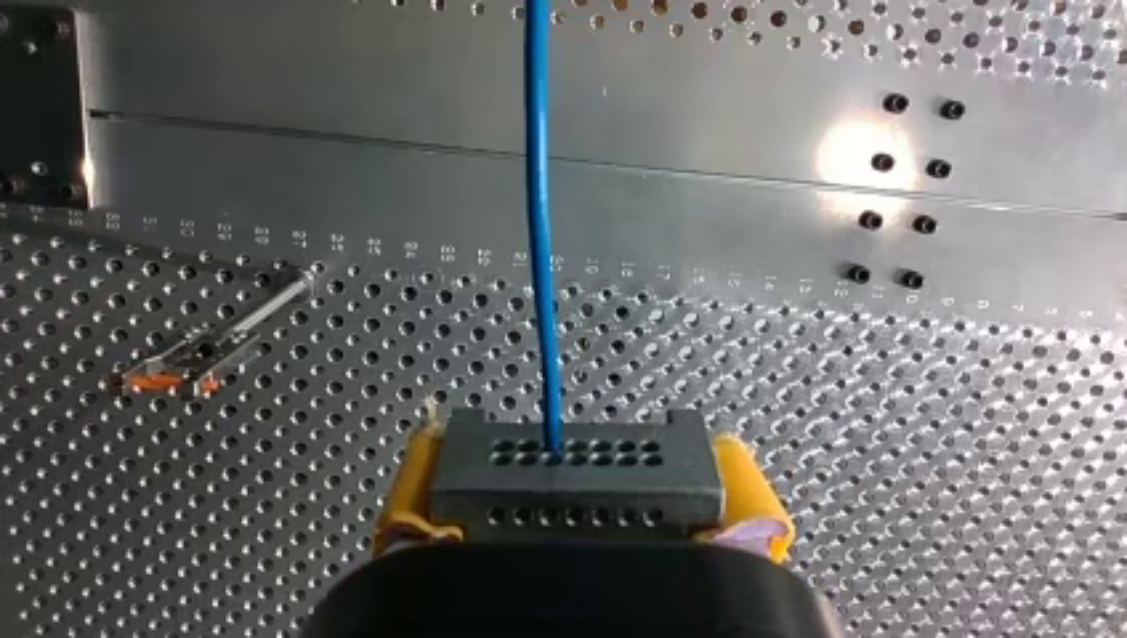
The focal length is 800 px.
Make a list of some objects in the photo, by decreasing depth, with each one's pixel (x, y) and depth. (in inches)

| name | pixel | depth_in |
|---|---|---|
| black screw | [9, 184] | 16.6 |
| black screw | [950, 110] | 16.3 |
| black metal plate | [41, 107] | 16.1 |
| metal tool with orange tip | [200, 360] | 12.5 |

